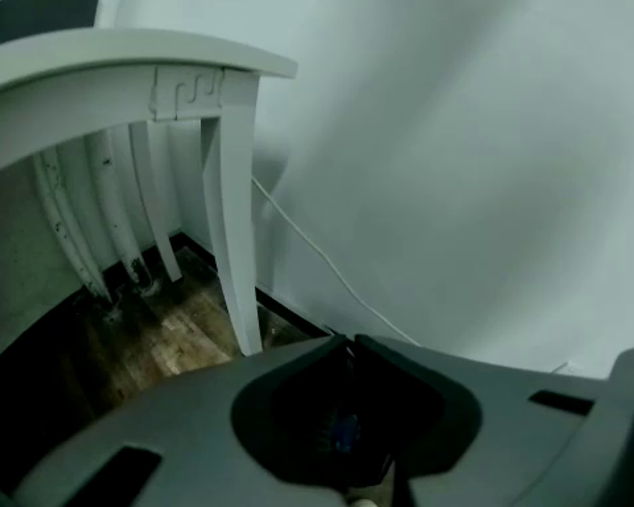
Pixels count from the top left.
Q: Do you think the spot at column 180, row 318 or the white wall at column 495, row 140 is closer to the camera?
A: the white wall at column 495, row 140
Q: How far is the white table leg at column 234, row 233 from me, looking through this camera (mm)? A rough figure will do. Write numbers in words.
A: three hundred two millimetres
Q: Tell me the distance from the camera to the spot at column 469, row 196. In mm, please. A rough figure will do. Write numbers in words.
A: two hundred fifty-two millimetres
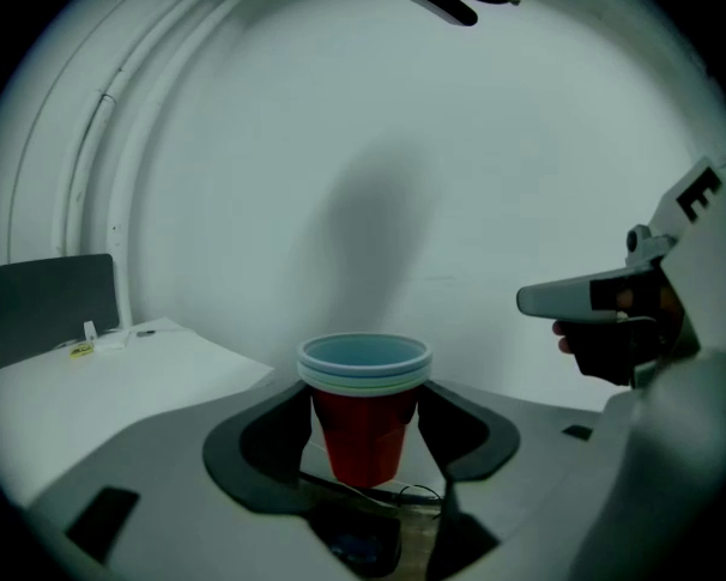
Q: Do you think the spot at column 277, row 223 or the spot at column 373, row 210 is closer to the camera?
A: the spot at column 373, row 210
Q: How far is the pale wall at column 379, row 167 from me, looking through this camera (mm)? A rough figure will do. Write numbers in words.
A: three hundred sixty-one millimetres
Q: Tell me the distance from the camera to the spot at column 393, row 244. In mm, please. A rough figure will do. Write numbers in words.
A: three hundred seventy-nine millimetres
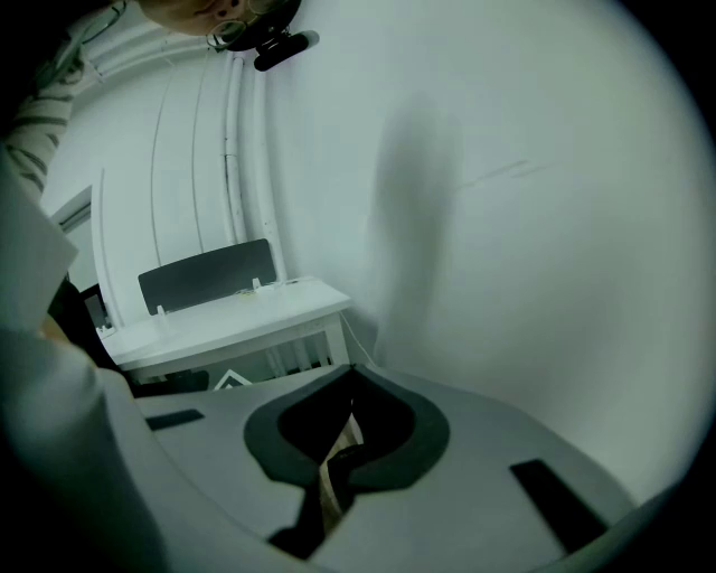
Q: Do you think the upright dark panel at column 206, row 278 or the white desk at column 223, row 318 is closer to the camera?
A: the white desk
Q: How far is the spot at column 498, row 354 from me, looking through this camera (mm)? A rough figure will do. Write numbers in words.
A: two hundred forty-two millimetres
Q: Tell me the distance from the camera to the spot at column 316, row 265. In mm, please. A rough figure will do. Write numbers in words.
A: one thousand one hundred six millimetres
